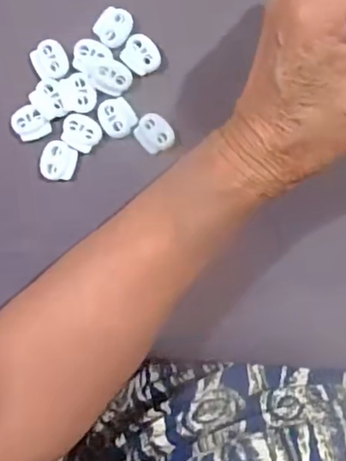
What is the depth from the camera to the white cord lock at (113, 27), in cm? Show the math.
Edges: (125, 10), (102, 43)
Actual span across the view: about 2.3 cm
Span in pixels = sqrt((125 - 102)^2 + (43 - 10)^2) = 40 px
Focal length: about 510 px
Depth = focal length * actual span / span in pixels = 510 * 2.3 / 40 = 29.3 cm
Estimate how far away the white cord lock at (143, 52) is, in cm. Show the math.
Edges: (127, 39), (157, 70)
Actual span across the view: about 2.4 cm
Span in pixels = sqrt((157 - 127)^2 + (70 - 39)^2) = 43 px
Depth = focal length * actual span / span in pixels = 510 * 2.4 / 43 = 28.5 cm
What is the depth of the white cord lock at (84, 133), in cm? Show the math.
Edges: (63, 120), (98, 144)
Actual span across the view: about 2.4 cm
Span in pixels = sqrt((98 - 63)^2 + (144 - 120)^2) = 42 px
Depth = focal length * actual span / span in pixels = 510 * 2.4 / 42 = 29.1 cm
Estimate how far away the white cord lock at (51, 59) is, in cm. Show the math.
Edges: (48, 39), (48, 79)
Actual span across the view: about 2.3 cm
Span in pixels = 79 - 39 = 40 px
Depth = focal length * actual span / span in pixels = 510 * 2.3 / 40 = 29.3 cm
